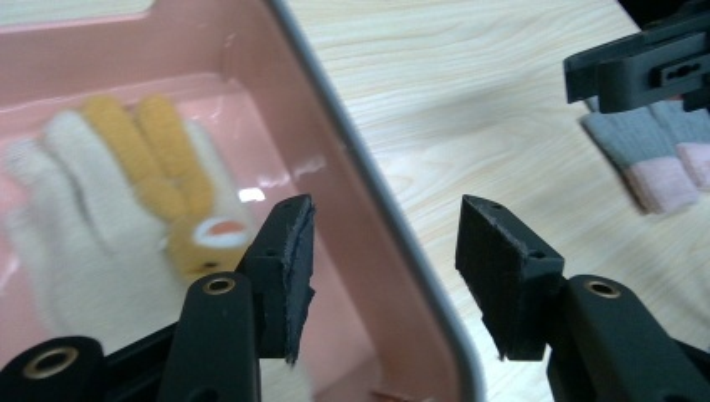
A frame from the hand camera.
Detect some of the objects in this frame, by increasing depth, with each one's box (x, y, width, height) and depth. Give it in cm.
white sock: [5, 141, 179, 212], 15.3 cm
white sock: [44, 111, 122, 139], 17.5 cm
yellow animal sock: [82, 95, 106, 126], 19.8 cm
white sock: [184, 119, 72, 115], 20.1 cm
pink plastic bin: [0, 0, 482, 402], 20.5 cm
gray and pink sock: [581, 100, 117, 113], 37.0 cm

